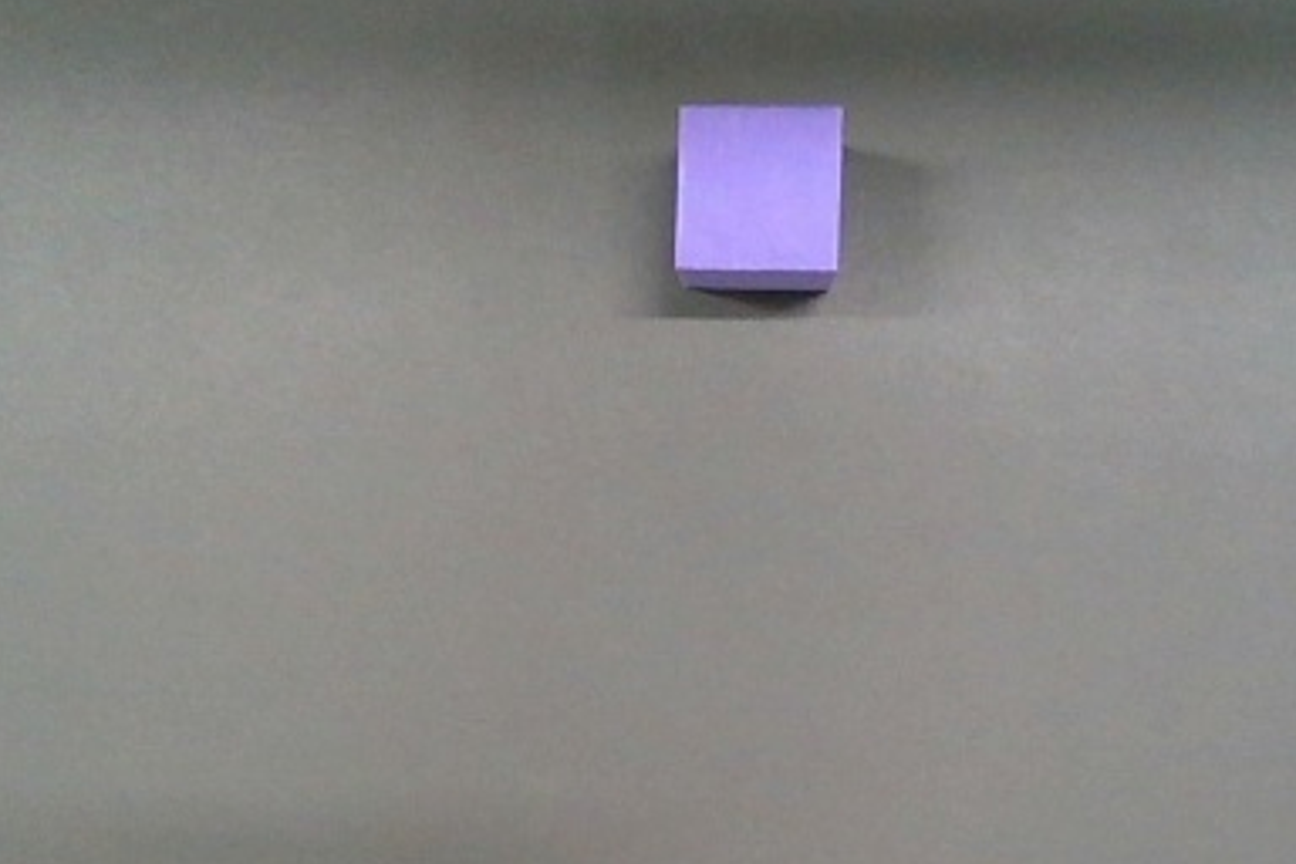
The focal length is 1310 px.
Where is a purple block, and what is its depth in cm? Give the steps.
Pixel: (754, 163)
Edge pixels: (755, 287), (762, 105)
Size in the image = sqrt((762 - 755)^2 + (287 - 105)^2) = 182 px
True size: about 6.6 cm
Depth = focal length * true size / size in the image = 1310 * 6.6 / 182 = 47.5 cm
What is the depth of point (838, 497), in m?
0.557
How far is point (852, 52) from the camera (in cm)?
53.3
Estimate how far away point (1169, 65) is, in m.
0.526
